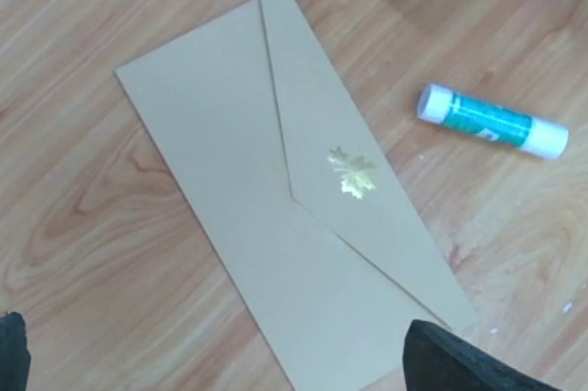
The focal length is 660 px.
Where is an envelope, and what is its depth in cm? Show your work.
Position in the image: (325, 244)
Edges: (200, 27), (395, 368)
Size in the image = sqrt((395 - 200)^2 + (368 - 27)^2) = 393 px
Physical size: about 21.9 cm
Depth = focal length * physical size / size in the image = 660 * 21.9 / 393 = 36.8 cm
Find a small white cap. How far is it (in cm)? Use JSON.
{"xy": [436, 98], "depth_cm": 36.1}
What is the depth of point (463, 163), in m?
0.378
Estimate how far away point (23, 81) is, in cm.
36.3
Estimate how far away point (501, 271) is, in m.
0.374
